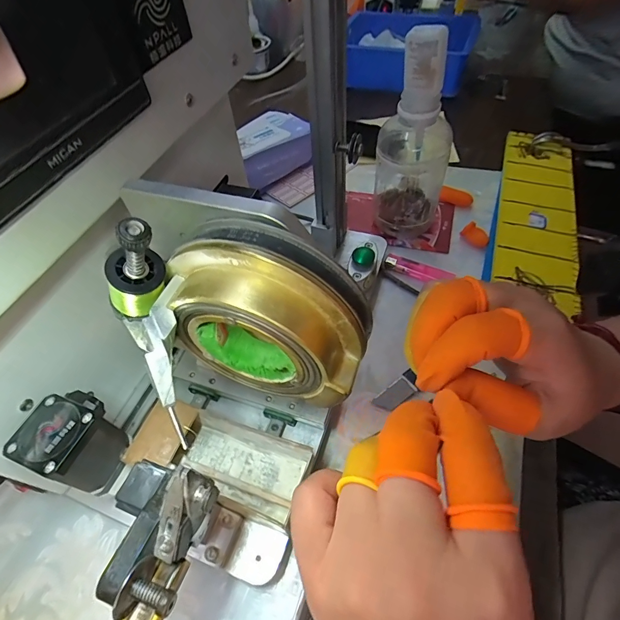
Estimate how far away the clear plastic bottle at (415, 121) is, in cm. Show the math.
Edges: (440, 24), (393, 237)
Real size ~ 22.2 cm
Apparent size = sqrt((440 - 393)**2 + (237 - 24)**2) = 218 px
Focal length ~ 370 px
Distance = focal length * real size / apparent size = 370 * 22.2 / 218 = 37.7 cm
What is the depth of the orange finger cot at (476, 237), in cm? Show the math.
Edges: (463, 227), (486, 246)
Real size ~ 3.6 cm
Apparent size = sqrt((486 - 463)**2 + (246 - 227)**2) = 30 px
Distance = focal length * real size / apparent size = 370 * 3.6 / 30 = 44.4 cm
